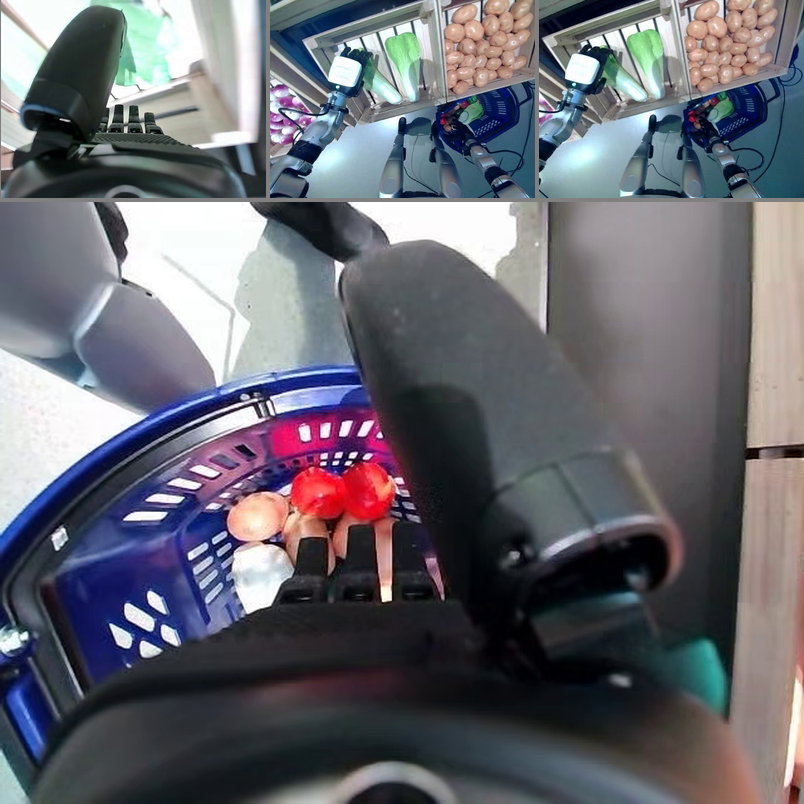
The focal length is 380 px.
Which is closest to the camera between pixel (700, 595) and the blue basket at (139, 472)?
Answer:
The blue basket at (139, 472)
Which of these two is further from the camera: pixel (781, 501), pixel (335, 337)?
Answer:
Pixel (335, 337)
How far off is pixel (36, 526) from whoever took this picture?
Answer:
162 millimeters
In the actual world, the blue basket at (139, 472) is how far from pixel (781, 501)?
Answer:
324 millimeters
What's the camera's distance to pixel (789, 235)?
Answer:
190 millimeters
